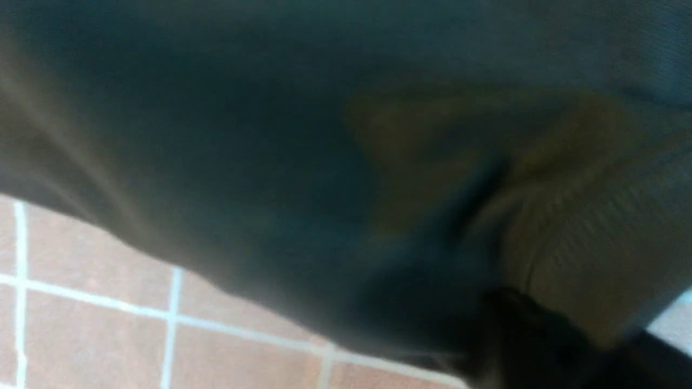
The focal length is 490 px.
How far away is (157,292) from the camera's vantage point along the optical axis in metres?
0.136

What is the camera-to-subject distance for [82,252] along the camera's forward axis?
136 millimetres

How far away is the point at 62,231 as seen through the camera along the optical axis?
135 millimetres

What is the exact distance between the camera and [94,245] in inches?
5.32

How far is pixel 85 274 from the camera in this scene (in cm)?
13.7
